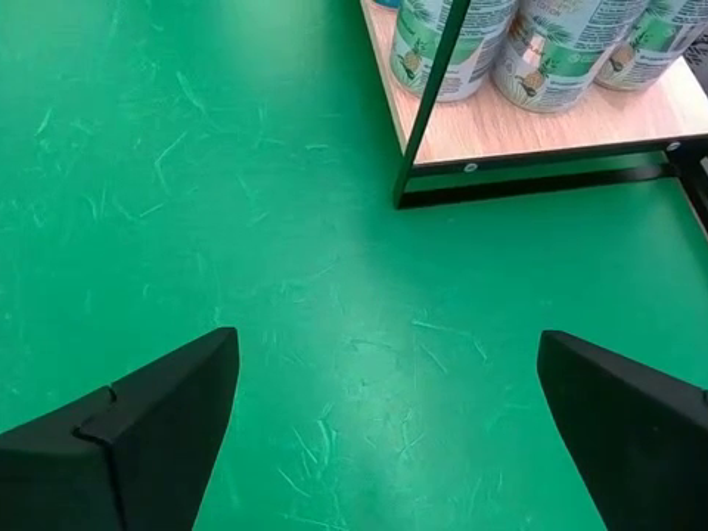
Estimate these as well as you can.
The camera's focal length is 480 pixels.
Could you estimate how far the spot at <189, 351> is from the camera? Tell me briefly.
0.089 metres, roughly.
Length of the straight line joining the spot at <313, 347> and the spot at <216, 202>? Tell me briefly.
Straight line: 0.108 metres.
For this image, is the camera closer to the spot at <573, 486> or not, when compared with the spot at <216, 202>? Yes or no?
Yes.
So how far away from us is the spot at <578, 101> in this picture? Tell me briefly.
I'd say 0.287 metres.
